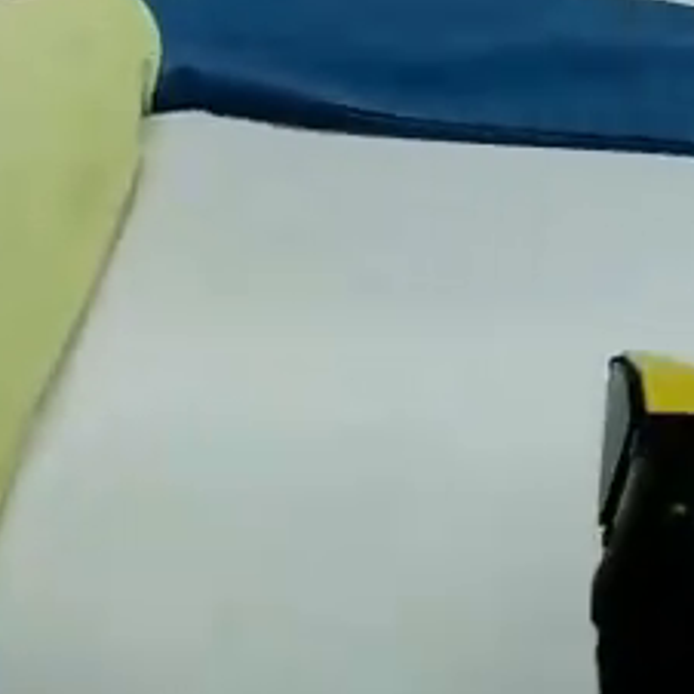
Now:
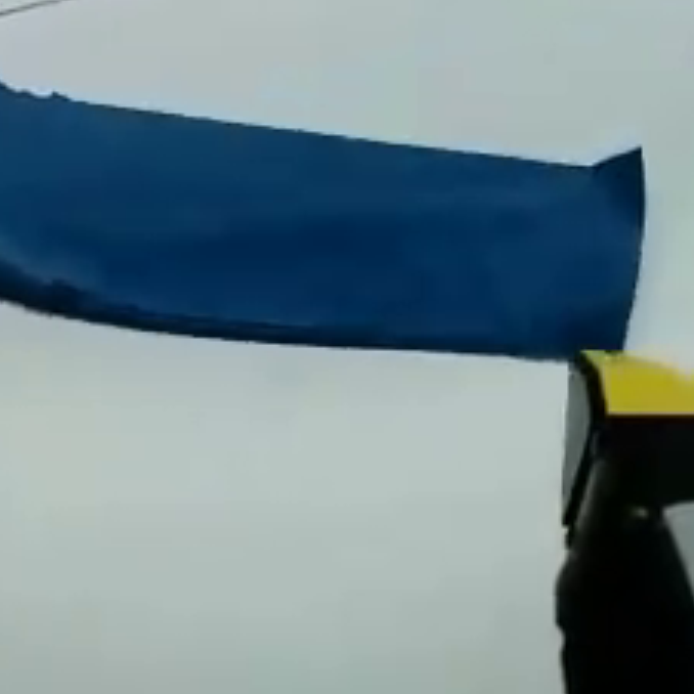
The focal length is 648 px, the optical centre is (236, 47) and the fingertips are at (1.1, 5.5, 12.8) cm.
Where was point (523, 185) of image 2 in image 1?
out of view
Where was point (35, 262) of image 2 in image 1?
[284, 84]
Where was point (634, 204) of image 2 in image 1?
out of view
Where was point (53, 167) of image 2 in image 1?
[282, 7]
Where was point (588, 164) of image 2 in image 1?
out of view
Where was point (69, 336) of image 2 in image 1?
[318, 149]
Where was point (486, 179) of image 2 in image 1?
out of view
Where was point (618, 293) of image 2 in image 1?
out of view
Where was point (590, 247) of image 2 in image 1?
out of view
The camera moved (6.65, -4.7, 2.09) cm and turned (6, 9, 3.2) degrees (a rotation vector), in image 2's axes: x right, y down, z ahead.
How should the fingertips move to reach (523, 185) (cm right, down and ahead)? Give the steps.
In image 1: out of view, so can't triangulate
Estimated depth ~ 23.3 cm
Right of the camera ~ 11.3 cm
Down from the camera ~ 5.4 cm
Offset = (right, down, depth) - fingertips = (11.3, 5.4, 23.3) - (1.1, 5.5, 12.8) = (10.2, -0.1, 10.5) cm
If I closed now, would that point be between the fingertips? no
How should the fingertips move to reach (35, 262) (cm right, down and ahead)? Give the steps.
In image 1: (284, 84)
Lens distortion: too large to triangulate
Estimated depth ~ 25.8 cm
Right of the camera ~ -8.6 cm
Down from the camera ~ 9.2 cm
Offset = (right, down, depth) - fingertips = (-8.6, 9.2, 25.8) - (1.1, 5.5, 12.8) = (-9.7, 3.7, 13.0) cm
If I closed now, would that point be between the fingertips? no
